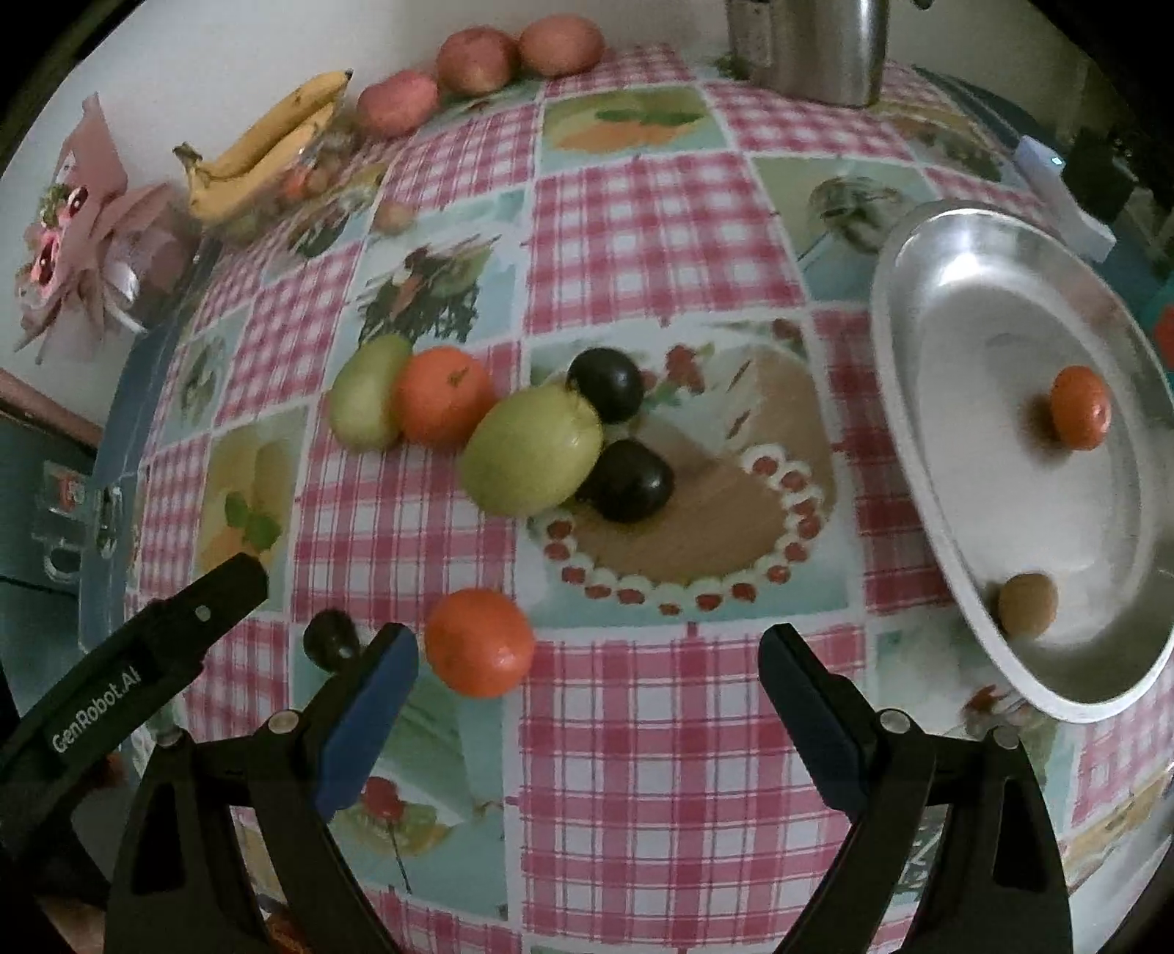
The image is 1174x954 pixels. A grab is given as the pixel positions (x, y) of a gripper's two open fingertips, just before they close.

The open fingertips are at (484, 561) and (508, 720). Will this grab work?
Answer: Yes

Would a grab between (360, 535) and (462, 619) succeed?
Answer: No

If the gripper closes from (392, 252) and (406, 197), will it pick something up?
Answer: Yes

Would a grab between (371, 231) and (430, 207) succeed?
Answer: Yes

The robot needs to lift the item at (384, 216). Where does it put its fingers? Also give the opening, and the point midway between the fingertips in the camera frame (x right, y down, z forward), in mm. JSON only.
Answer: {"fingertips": [[357, 242], [445, 202]], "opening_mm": 70, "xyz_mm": [-121, -183, 232]}

